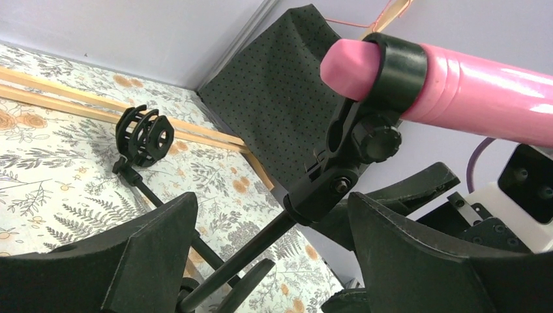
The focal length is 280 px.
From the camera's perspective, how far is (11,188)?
0.32 m

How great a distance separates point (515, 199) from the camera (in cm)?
18.9

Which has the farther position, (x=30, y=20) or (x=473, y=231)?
(x=30, y=20)

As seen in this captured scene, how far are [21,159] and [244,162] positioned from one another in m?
0.48

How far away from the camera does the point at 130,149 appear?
0.42 meters

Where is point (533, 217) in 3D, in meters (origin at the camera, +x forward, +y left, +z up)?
(0.180, -0.166, -0.038)

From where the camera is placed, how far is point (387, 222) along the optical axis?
0.10m

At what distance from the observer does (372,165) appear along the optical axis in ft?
2.37

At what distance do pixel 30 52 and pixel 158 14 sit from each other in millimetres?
256

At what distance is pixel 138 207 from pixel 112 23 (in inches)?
16.05

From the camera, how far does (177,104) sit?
28.90 inches

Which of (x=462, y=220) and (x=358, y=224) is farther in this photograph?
(x=462, y=220)

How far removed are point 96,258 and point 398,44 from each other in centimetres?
11.8

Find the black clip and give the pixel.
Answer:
(401, 62)

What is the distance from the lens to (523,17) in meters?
0.56

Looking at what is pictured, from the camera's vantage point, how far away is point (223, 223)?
0.54 metres

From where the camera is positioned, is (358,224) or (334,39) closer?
(358,224)

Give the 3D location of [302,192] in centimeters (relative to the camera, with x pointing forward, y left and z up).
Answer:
(14.0, -1.2, -1.6)
